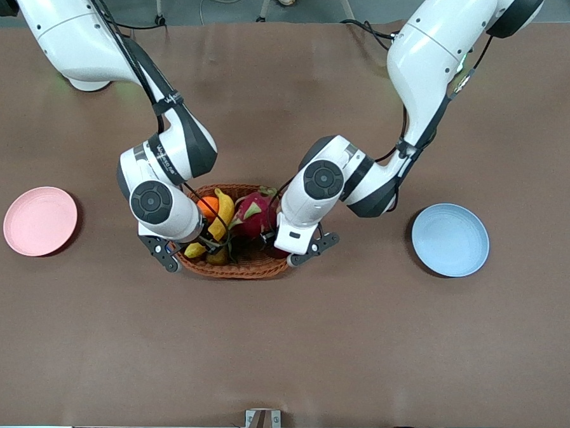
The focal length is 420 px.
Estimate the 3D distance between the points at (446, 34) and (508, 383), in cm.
81.1
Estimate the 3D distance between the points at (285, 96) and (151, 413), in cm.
92.9
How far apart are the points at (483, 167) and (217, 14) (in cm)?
184.5
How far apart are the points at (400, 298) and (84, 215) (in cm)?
86.5
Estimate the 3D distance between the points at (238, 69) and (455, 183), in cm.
72.5
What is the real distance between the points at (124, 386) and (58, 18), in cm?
79.3
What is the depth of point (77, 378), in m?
1.00
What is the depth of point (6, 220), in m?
1.13
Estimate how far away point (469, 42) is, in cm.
64.5
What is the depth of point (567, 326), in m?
1.02
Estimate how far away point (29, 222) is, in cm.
114.1
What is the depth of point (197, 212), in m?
0.79
